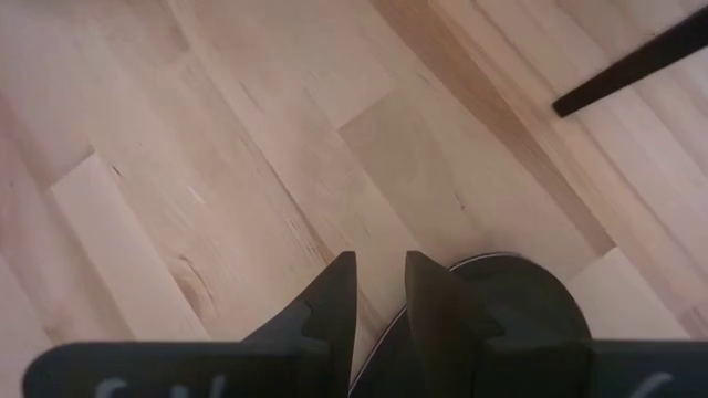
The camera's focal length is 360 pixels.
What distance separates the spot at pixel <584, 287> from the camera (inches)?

~8.1 in

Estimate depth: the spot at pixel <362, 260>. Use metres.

~0.217 m

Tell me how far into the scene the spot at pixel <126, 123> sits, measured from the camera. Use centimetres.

~23.7 cm

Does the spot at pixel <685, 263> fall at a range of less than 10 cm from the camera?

no

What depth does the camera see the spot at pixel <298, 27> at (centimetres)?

~23.1 cm

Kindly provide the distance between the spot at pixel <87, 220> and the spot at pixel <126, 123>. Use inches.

~2.7 in

